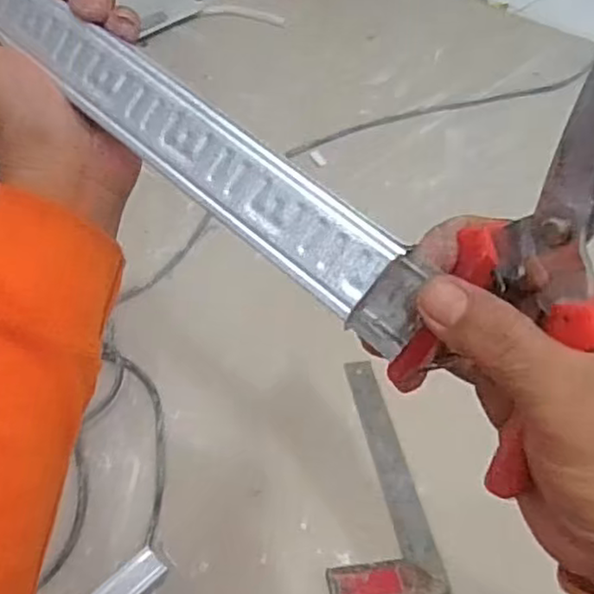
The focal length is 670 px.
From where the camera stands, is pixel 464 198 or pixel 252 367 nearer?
pixel 252 367

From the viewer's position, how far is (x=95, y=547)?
71.5 centimetres

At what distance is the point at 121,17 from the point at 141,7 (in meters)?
1.258

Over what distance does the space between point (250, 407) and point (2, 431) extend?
600mm

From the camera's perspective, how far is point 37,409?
0.912ft

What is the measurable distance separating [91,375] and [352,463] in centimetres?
55.1

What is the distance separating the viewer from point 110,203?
0.990 ft

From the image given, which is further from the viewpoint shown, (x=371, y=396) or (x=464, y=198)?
(x=464, y=198)

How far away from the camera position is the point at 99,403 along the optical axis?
0.800m

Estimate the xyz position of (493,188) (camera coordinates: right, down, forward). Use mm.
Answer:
(324, -185, 1177)

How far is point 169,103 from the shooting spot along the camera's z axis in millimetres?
267

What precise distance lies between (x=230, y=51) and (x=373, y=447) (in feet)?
3.129

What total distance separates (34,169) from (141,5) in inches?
50.60

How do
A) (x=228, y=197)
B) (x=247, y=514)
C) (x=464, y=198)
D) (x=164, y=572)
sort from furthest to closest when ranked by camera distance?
(x=464, y=198) > (x=247, y=514) > (x=164, y=572) > (x=228, y=197)

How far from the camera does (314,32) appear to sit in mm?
1518

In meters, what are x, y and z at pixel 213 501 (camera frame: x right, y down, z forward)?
(-0.098, 0.233, 0.770)

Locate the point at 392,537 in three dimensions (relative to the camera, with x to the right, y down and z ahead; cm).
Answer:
(9.8, 25.8, 75.9)

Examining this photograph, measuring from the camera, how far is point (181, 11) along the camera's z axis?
4.751 feet

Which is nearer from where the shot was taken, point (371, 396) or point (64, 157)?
point (64, 157)

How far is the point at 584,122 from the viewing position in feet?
0.700

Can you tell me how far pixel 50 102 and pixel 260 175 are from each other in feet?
0.328

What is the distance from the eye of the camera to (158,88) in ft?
0.883

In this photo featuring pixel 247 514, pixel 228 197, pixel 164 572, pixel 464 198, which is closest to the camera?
pixel 228 197
